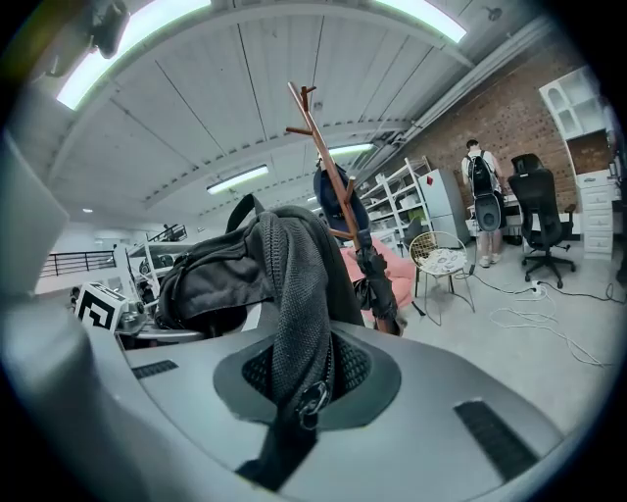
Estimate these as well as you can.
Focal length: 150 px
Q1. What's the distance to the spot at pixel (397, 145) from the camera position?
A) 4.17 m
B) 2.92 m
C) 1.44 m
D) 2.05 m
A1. B) 2.92 m

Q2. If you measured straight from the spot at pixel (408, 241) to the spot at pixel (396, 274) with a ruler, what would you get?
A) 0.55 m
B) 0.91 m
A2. A) 0.55 m

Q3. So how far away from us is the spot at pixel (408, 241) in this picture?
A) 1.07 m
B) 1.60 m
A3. B) 1.60 m

